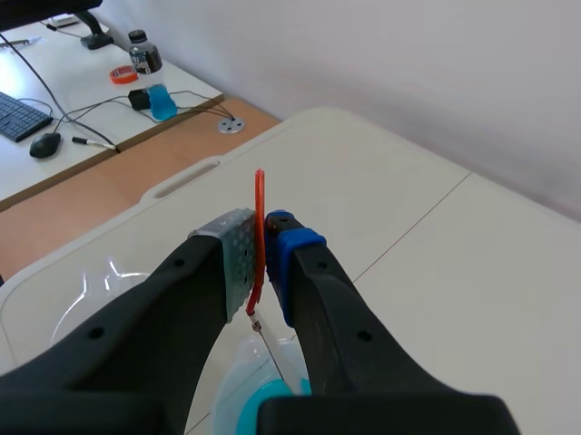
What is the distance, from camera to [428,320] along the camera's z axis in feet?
1.116

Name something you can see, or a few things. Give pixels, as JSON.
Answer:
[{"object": "thin orange handle", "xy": [258, 195]}]

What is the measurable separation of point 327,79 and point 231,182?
40.2 centimetres

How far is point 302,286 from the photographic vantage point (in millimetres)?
90

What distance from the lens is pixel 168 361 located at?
0.077m

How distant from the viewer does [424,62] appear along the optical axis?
1.898 feet

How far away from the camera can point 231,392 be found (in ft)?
0.991

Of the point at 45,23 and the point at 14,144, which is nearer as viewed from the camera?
the point at 14,144

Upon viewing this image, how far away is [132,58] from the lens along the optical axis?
0.846 meters

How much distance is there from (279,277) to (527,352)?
0.316 meters

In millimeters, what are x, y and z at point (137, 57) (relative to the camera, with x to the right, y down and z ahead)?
(-378, -377, 837)

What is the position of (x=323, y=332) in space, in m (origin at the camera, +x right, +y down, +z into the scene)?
(0.006, 0.024, 0.072)

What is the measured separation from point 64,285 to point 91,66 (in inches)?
43.44

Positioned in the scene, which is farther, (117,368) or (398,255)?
(398,255)

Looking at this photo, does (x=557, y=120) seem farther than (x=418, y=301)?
Yes

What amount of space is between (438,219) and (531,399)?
199mm

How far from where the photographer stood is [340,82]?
733 mm

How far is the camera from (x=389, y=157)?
19.68 inches
